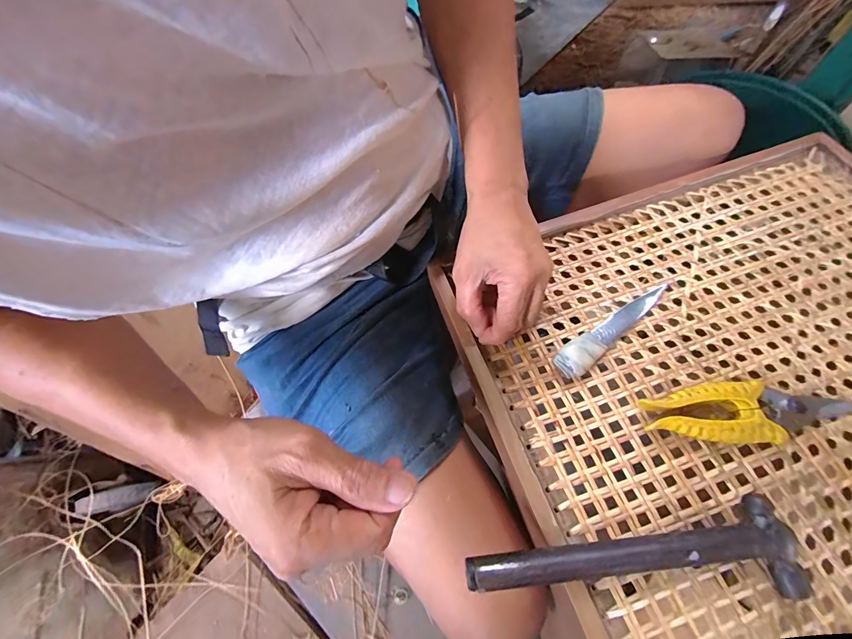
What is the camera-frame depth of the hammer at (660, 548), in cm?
25.4
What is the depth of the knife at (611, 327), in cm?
33.3
